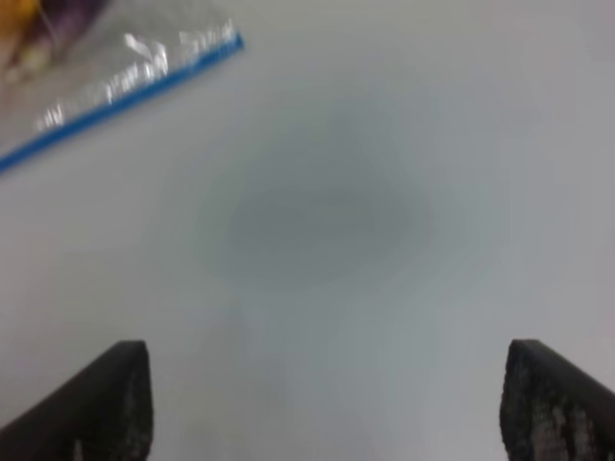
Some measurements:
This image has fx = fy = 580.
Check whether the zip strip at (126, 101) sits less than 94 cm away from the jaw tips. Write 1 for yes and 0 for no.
1
